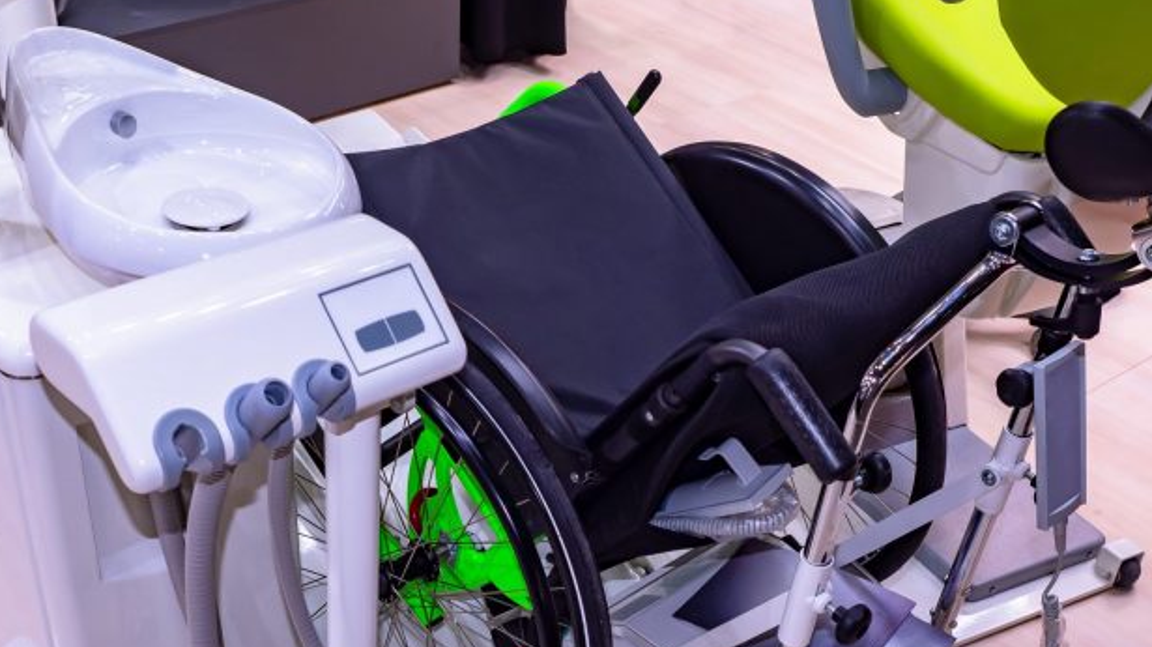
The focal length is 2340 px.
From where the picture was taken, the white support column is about 2.38 metres away.
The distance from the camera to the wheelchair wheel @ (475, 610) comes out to 2.82 metres.
